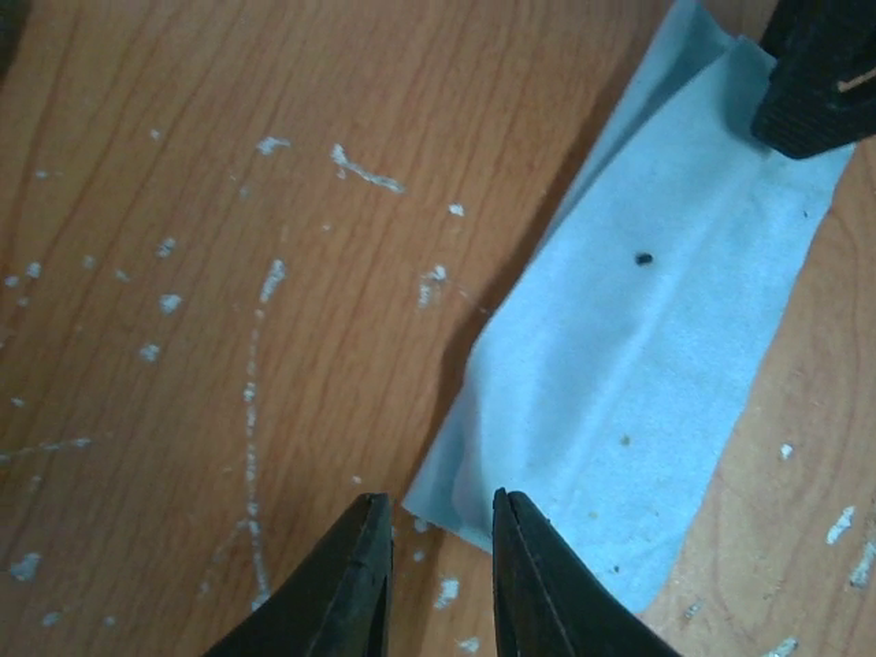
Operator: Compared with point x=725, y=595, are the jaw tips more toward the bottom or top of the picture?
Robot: Top
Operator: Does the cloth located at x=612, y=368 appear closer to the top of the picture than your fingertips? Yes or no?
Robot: Yes
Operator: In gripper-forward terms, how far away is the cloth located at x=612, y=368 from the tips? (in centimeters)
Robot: 3.0 cm
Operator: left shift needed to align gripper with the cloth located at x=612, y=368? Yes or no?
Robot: No
